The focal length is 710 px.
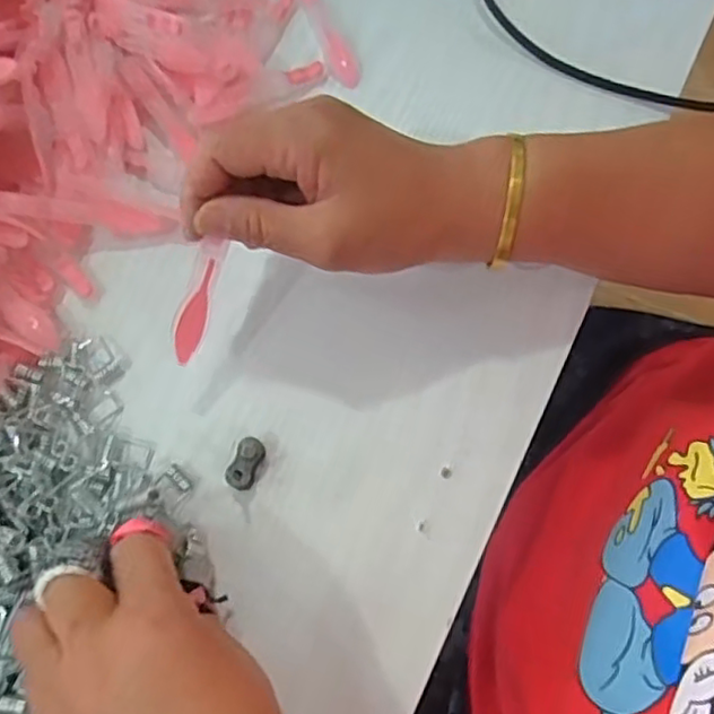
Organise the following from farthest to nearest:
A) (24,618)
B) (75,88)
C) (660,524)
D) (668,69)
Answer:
1. (668,69)
2. (75,88)
3. (660,524)
4. (24,618)

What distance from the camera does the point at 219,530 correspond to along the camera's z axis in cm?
32.6

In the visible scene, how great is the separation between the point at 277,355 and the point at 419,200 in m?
0.112

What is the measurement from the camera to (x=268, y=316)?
353mm

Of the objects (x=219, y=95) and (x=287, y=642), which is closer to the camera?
(x=287, y=642)

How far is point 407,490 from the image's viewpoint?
32.6 cm

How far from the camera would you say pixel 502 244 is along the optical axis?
0.992 feet

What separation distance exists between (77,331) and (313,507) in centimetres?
15.3

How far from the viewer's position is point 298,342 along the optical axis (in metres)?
0.350

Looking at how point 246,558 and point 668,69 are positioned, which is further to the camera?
point 668,69

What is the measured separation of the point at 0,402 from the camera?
0.344m

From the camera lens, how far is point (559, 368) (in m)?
0.332

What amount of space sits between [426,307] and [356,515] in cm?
10.5

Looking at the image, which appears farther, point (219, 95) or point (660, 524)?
point (219, 95)

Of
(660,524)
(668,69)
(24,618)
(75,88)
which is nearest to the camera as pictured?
(24,618)

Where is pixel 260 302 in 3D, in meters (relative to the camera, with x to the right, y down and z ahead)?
(-0.047, -0.027, 0.354)

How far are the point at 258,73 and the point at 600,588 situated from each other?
310 mm

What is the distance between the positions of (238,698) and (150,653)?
3.4cm

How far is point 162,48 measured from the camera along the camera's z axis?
1.225ft

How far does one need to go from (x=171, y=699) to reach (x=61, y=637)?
4.7 centimetres

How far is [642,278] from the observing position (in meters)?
0.322

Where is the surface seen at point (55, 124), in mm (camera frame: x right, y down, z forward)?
(-156, -121, 378)

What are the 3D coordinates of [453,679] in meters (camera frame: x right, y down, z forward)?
(0.060, 0.197, 0.434)
